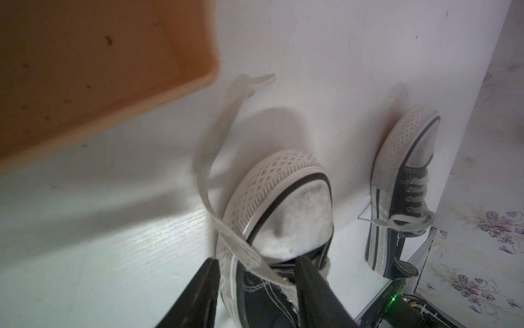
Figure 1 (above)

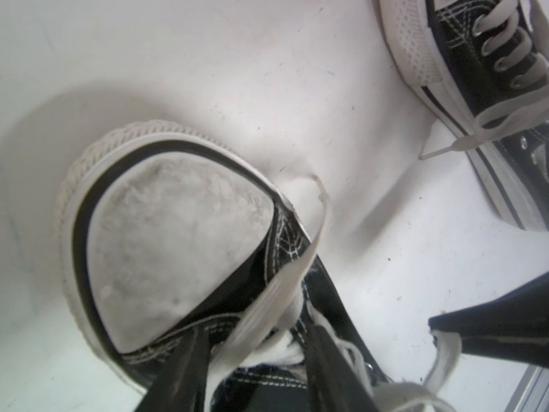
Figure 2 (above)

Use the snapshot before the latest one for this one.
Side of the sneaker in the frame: right.
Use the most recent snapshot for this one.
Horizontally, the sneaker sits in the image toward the left.
